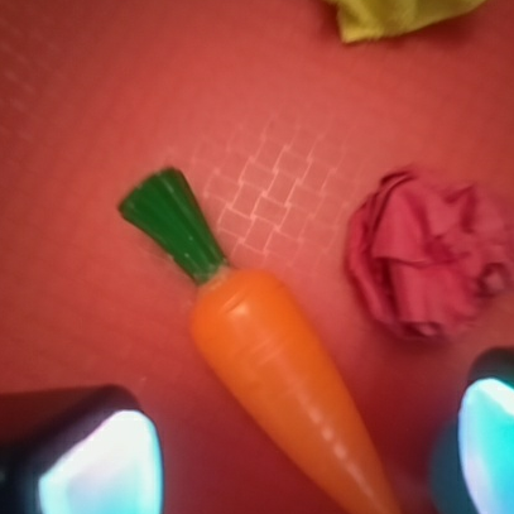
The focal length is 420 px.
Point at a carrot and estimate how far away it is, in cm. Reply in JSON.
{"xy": [279, 384], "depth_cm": 10.7}
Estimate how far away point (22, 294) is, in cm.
12.3
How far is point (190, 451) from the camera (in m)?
0.123
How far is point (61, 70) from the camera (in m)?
0.130
